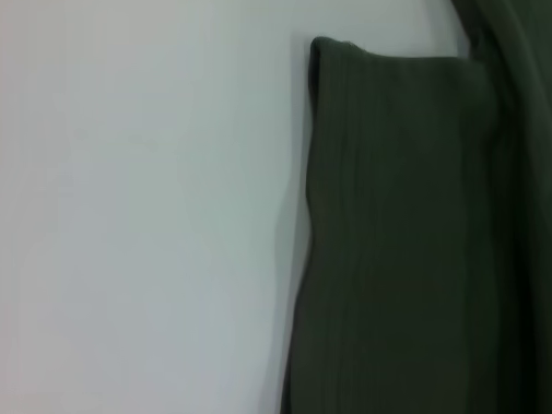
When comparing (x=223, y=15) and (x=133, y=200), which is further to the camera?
(x=223, y=15)

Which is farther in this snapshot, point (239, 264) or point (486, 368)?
point (486, 368)

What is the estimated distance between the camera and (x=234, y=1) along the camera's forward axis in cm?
23.4

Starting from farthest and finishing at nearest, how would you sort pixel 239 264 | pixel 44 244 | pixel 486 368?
pixel 486 368
pixel 239 264
pixel 44 244

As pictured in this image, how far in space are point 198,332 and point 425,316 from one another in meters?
0.084

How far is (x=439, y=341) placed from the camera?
23.2 centimetres

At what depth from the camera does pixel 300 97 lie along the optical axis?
0.236 metres

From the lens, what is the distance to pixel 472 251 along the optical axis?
0.824 feet

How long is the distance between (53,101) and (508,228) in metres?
0.173

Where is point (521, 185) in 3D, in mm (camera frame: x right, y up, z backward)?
(92, 8, -259)

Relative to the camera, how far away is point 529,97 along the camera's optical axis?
26.5 cm

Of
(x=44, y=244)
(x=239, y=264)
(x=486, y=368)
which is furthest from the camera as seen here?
(x=486, y=368)

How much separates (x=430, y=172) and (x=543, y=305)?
61 millimetres

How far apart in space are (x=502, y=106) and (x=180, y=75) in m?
0.132

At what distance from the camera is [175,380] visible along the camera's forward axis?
0.185 metres

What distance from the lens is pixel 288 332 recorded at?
0.679 ft

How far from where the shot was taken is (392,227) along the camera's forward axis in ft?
0.775

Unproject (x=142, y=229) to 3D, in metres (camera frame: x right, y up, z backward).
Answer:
(-0.039, -0.007, -0.193)

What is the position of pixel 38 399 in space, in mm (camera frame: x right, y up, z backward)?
(-60, -49, -166)

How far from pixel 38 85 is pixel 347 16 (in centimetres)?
12.3

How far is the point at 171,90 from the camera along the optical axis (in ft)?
0.693

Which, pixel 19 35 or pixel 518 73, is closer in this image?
pixel 19 35

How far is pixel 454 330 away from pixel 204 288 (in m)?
0.094
